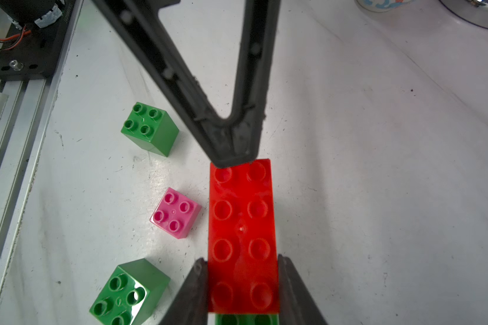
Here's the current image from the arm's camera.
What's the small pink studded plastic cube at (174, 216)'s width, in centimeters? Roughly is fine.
3
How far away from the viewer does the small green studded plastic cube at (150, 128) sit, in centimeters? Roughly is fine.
17
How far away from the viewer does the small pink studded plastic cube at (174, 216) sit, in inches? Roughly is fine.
7
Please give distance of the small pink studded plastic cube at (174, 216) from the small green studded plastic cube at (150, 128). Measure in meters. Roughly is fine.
0.08
